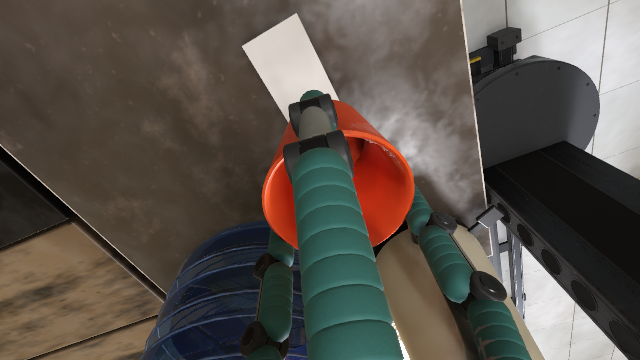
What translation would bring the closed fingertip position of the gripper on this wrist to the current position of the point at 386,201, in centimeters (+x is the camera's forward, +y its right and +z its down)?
(1.3, 3.3, 1.1)

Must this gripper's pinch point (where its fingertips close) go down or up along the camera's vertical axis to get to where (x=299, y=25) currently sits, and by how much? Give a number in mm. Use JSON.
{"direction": "up", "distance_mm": 147}

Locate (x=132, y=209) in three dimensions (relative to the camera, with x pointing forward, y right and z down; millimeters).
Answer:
(371, -237, 37)

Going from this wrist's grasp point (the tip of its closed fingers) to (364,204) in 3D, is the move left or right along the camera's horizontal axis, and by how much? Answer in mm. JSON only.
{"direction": "right", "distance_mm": 21}

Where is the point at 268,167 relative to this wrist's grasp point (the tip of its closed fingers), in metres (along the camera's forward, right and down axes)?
(0.177, -0.072, -0.018)

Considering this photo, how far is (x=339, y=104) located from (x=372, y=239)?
0.09m

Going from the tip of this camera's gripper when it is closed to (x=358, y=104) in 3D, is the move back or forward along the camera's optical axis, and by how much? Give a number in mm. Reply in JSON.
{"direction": "forward", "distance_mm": 144}

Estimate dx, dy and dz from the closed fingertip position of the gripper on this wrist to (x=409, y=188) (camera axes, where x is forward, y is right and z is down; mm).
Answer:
(-15, 39, 1)

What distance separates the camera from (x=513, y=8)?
0.88m

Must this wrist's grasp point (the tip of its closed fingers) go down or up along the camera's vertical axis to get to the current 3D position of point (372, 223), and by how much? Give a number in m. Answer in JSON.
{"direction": "down", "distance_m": 0.025}

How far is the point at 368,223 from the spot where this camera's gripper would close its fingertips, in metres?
0.04

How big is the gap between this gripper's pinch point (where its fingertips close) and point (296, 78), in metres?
0.17

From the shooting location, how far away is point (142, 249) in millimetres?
406

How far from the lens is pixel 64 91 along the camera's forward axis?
0.29 meters

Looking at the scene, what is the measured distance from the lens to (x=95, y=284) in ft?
1.44

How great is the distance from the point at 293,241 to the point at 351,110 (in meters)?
0.09

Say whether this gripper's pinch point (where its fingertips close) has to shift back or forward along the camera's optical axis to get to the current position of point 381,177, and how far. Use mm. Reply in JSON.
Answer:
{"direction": "forward", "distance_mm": 24}

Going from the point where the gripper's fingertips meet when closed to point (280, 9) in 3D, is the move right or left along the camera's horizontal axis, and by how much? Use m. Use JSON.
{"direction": "left", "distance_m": 0.046}

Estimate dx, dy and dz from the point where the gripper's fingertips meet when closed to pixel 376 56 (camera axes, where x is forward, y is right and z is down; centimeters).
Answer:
(12.0, 4.7, -12.8)

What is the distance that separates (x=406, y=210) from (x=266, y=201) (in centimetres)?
7.9
